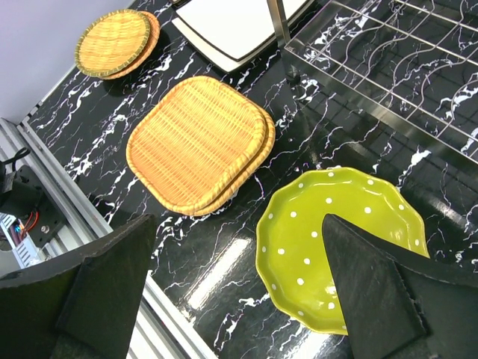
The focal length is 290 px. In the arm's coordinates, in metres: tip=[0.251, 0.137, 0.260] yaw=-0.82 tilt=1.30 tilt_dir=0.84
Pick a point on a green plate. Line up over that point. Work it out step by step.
Green plate: pixel (291, 258)
Going straight down, the gripper lands at: (302, 272)
Gap right in the picture ≈ -0.011 m
Gap up in the picture ≈ 0.017 m
Picture right, in the arm's axes = (cos(yaw), sin(yaw)) = (cos(-0.82), sin(-0.82)) = (0.682, -0.731)
Picture up, in the arm's axes = (-sin(yaw), cos(yaw)) = (0.731, 0.682)
Move = gap right × picture right + gap up × picture up = -0.011 × (0.682, -0.731) + 0.017 × (0.731, 0.682) = (0.005, 0.020) m
New position = tip + move = (0.251, 0.137) + (0.005, 0.020) = (0.256, 0.157) m
Distance to move = √(0.005² + 0.020²) = 0.021 m
Already lined up (within 0.02 m)? 0.021 ≥ 0.02, so no
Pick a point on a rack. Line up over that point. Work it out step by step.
Rack: pixel (400, 57)
Going straight down, the gripper lands at: (302, 272)
Gap right in the picture ≈ 0.171 m
Gap up in the picture ≈ 0.293 m
Picture right, in the arm's axes = (cos(yaw), sin(yaw)) = (cos(-0.82), sin(-0.82)) = (0.682, -0.731)
Picture up, in the arm's axes = (-sin(yaw), cos(yaw)) = (0.731, 0.682)
Move = gap right × picture right + gap up × picture up = 0.171 × (0.682, -0.731) + 0.293 × (0.731, 0.682) = (0.331, 0.075) m
New position = tip + move = (0.251, 0.137) + (0.331, 0.075) = (0.582, 0.212) m
Distance to move = √(0.331² + 0.075²) = 0.339 m
Already lined up (within 0.02 m)? 0.339 ≥ 0.02, so no
